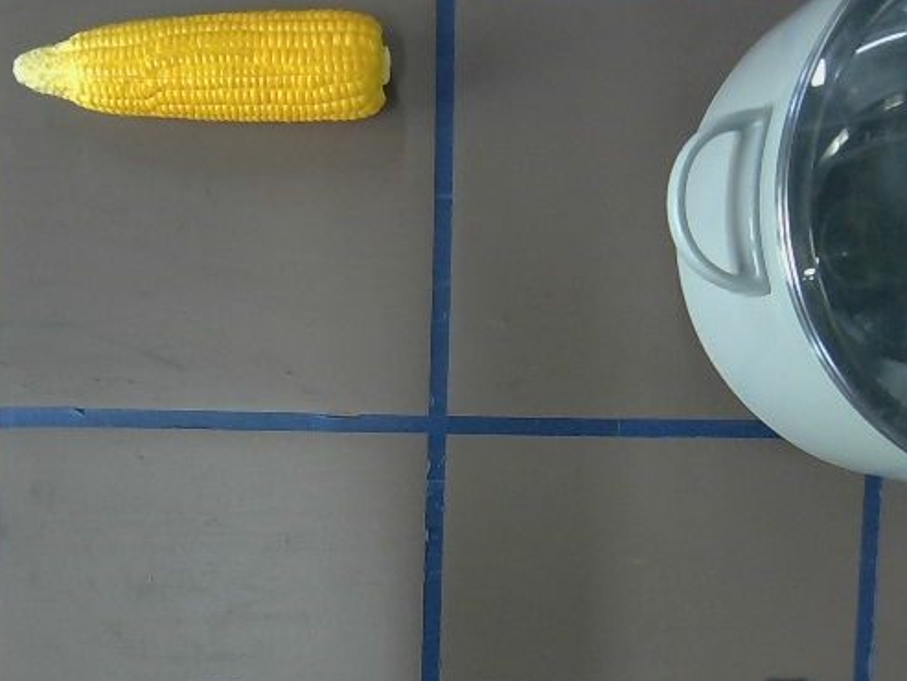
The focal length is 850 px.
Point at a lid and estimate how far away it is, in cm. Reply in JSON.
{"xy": [895, 164], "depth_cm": 40.5}
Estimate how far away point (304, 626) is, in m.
0.46
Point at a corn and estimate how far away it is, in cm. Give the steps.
Pixel: (258, 63)
Edges: (13, 65), (389, 65)
Size in the image = 389 - 13 = 376 px
Physical size ~ 18.4 cm
Distance from the camera = focal length * physical size / size in the image = 850 * 18.4 / 376 = 41.6 cm
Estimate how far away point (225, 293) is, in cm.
44.8
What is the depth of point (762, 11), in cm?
44.8
